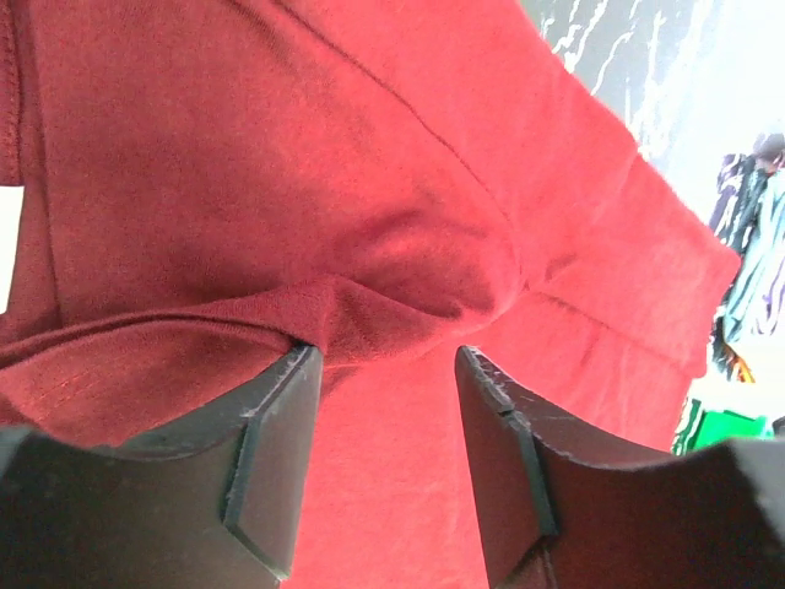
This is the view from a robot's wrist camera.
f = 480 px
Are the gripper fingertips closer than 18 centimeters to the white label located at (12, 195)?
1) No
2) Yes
2
